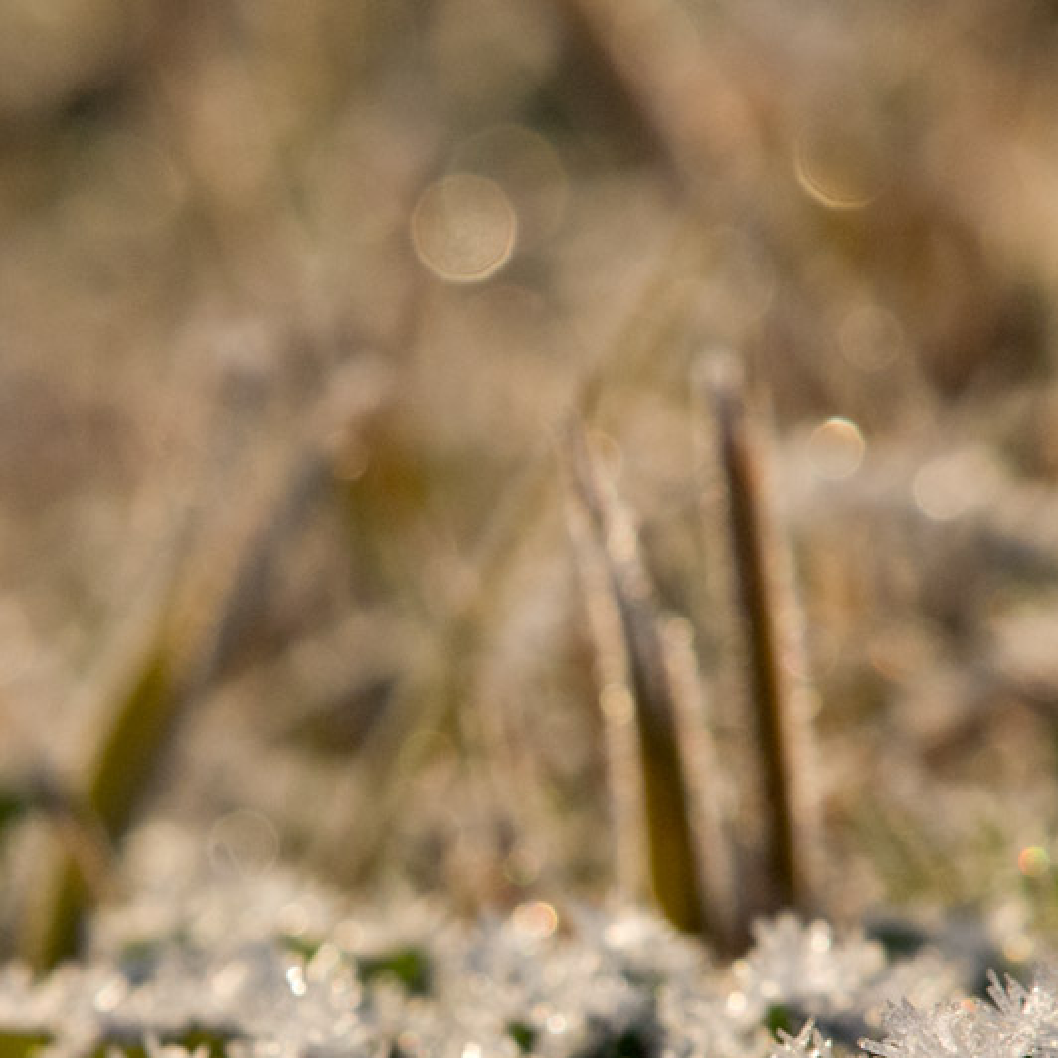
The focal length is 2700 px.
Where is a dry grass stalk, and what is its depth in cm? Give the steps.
Position in the image: (764, 655)
Edges: (728, 356), (796, 905)
Apparent span = √((796 − 728)² + (905 − 356)²) = 553 px
Actual span ≈ 2.7 cm
Distance from the camera = focal length × actual span / apparent span = 2700 × 2.7 / 553 = 13.2 cm
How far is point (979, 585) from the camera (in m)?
0.184
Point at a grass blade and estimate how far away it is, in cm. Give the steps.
Position in the image: (176, 677)
Edges: (28, 955), (343, 390)
Apparent span = √((343 − 28)² + (955 − 390)²) = 647 px
Actual span ≈ 3.8 cm
Distance from the camera = focal length × actual span / apparent span = 2700 × 3.8 / 647 = 15.9 cm
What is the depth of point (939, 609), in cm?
18.7
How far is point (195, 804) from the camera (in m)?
0.195
